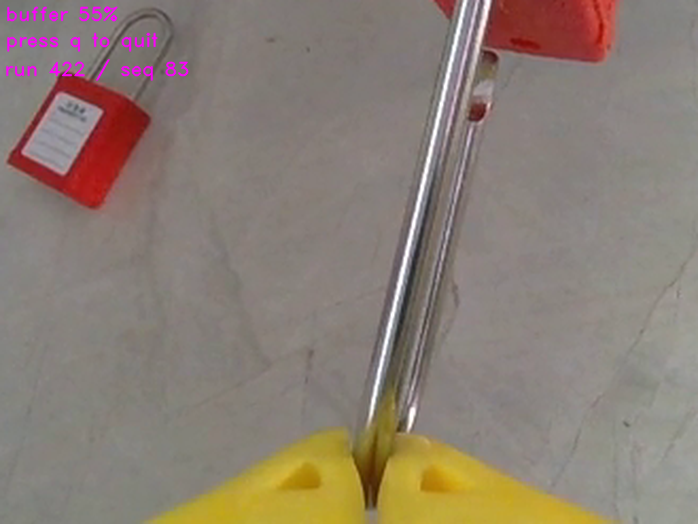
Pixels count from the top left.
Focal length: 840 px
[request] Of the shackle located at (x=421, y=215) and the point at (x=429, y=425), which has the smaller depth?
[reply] the shackle located at (x=421, y=215)
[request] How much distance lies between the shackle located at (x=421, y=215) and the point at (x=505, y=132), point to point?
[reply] 21.3 centimetres
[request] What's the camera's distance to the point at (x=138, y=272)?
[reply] 32.4 centimetres
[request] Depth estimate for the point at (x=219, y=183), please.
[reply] 32.2 centimetres
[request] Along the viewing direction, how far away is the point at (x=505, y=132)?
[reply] 28.7 centimetres
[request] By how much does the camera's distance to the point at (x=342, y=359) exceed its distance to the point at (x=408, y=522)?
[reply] 21.3 centimetres
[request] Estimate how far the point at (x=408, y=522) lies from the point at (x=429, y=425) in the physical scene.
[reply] 20.0 centimetres
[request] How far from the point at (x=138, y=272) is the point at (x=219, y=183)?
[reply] 4.6 centimetres
